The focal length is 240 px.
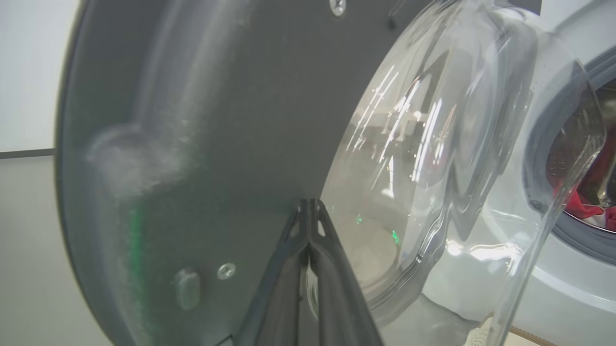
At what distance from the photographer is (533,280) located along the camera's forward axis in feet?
1.239

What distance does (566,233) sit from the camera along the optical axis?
338 millimetres

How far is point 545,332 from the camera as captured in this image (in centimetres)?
39.2
